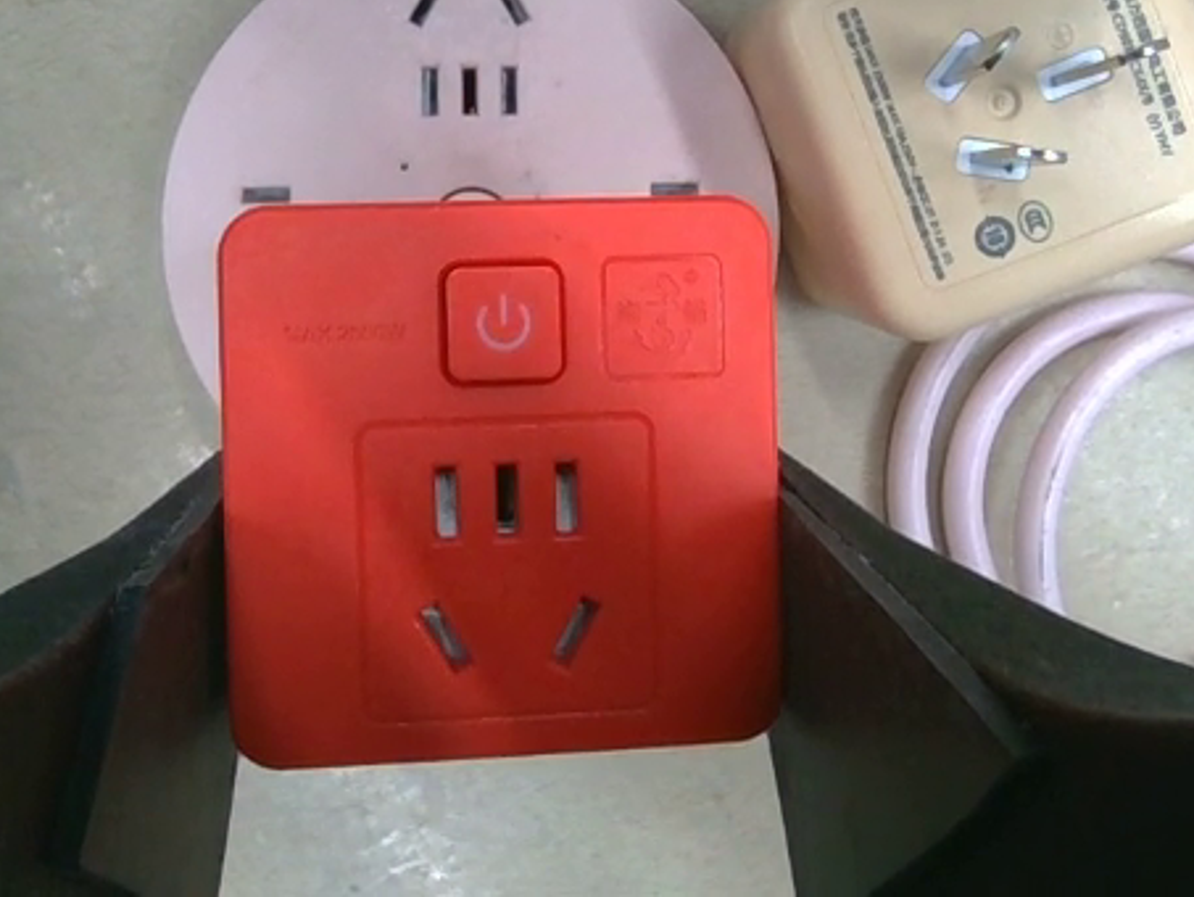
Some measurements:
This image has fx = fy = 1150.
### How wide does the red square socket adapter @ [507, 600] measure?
58 millimeters

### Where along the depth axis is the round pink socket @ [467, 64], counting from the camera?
184 millimeters

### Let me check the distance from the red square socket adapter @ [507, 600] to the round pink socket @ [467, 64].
95 millimeters

